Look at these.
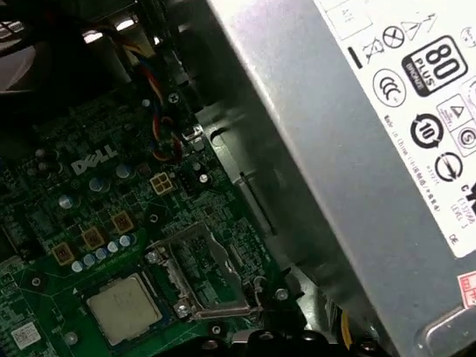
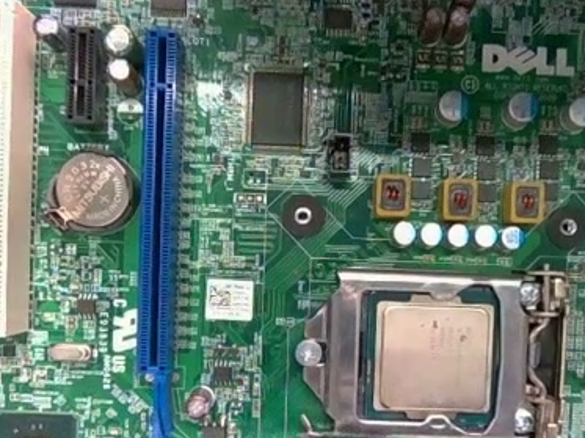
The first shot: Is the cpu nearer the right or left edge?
left
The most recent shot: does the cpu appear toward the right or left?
right
